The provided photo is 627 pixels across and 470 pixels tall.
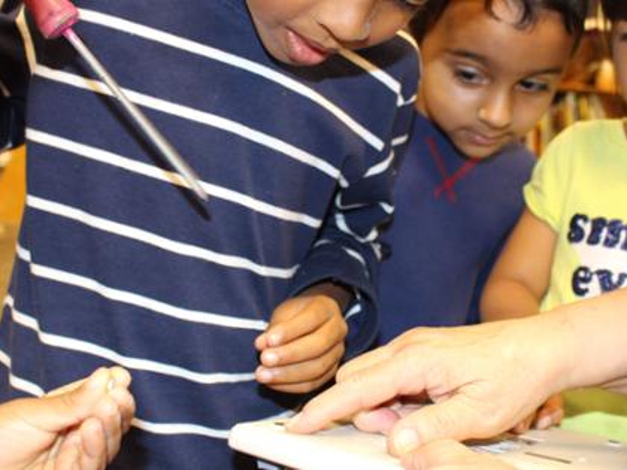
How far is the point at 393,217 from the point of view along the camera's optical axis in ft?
3.74

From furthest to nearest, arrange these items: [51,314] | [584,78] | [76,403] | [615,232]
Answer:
[584,78] → [615,232] → [51,314] → [76,403]

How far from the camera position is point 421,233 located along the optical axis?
44.7 inches

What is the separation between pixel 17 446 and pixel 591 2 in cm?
86

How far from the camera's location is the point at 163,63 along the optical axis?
81 centimetres

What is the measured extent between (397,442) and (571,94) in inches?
113

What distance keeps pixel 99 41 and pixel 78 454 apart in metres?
0.39

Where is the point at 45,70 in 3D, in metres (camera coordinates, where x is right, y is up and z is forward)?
(-0.24, 0.15, 0.81)

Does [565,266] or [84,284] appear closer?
[84,284]

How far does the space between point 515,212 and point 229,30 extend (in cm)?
53

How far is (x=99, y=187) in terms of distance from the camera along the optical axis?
0.80 metres

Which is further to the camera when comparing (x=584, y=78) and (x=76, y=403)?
(x=584, y=78)

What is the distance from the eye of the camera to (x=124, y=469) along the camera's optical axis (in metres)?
0.80

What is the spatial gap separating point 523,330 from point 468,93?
488mm

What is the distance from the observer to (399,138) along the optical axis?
989mm

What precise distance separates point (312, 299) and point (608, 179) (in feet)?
1.40

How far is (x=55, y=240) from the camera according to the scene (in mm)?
809

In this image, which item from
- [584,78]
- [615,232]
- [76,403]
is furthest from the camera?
[584,78]

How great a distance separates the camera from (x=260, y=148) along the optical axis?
835 millimetres

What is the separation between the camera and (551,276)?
107cm

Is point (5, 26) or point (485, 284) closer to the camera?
point (5, 26)

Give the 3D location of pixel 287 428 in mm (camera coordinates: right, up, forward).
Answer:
(-17, -125, 569)

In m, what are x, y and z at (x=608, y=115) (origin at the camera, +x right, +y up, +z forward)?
(1.03, 0.42, 3.02)
